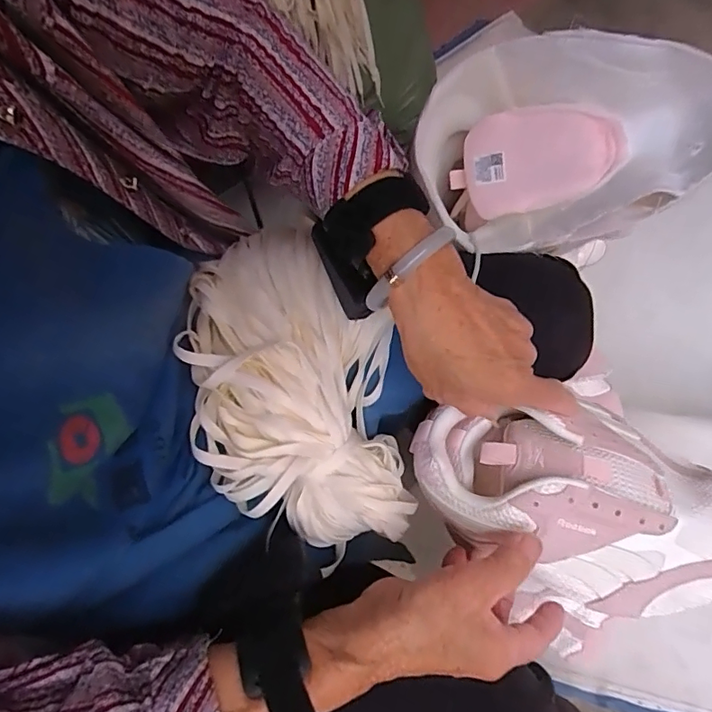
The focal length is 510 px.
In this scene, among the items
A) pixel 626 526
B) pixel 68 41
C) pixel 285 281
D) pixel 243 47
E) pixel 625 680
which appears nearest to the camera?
pixel 68 41

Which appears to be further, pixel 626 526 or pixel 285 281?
pixel 285 281

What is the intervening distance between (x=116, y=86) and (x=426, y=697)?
1.344 feet

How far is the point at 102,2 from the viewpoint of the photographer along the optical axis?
223 mm

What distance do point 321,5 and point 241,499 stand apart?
52.5cm

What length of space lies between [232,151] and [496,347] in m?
0.215

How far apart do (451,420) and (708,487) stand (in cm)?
19.2

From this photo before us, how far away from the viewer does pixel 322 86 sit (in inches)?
11.40

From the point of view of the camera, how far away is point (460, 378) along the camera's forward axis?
0.978ft

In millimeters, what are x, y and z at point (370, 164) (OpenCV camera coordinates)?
(8, -108, 286)

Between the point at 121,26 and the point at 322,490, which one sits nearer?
the point at 121,26

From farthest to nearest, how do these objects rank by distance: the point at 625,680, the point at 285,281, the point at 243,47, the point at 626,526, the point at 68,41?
the point at 625,680 > the point at 285,281 > the point at 626,526 > the point at 243,47 > the point at 68,41

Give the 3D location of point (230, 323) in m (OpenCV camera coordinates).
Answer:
(-0.087, -0.023, 0.351)

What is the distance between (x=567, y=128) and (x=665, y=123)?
6.7 centimetres

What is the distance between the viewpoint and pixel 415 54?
2.566 feet

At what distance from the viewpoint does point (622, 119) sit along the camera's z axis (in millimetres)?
387

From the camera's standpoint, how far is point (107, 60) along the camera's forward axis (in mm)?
248

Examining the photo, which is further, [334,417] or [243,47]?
[334,417]

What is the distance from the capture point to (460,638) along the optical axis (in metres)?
0.273

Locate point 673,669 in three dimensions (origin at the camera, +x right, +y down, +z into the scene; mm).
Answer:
(409, 404, 654)

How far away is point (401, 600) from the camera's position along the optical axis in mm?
276

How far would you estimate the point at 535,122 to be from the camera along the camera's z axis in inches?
16.09

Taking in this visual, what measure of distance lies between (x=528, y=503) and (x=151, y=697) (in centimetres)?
23.1
